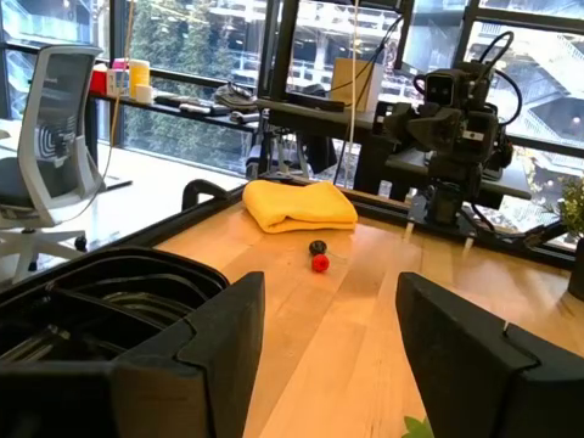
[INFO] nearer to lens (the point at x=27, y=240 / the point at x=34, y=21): the point at x=27, y=240
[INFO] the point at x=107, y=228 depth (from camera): 2.46 m
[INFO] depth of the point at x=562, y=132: 2.88 m
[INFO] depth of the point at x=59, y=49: 1.46 m
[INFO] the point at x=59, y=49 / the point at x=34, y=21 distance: 2.78 m
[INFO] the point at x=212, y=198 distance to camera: 0.69 m
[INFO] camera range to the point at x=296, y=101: 1.26 m
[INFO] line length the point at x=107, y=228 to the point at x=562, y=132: 3.27 m
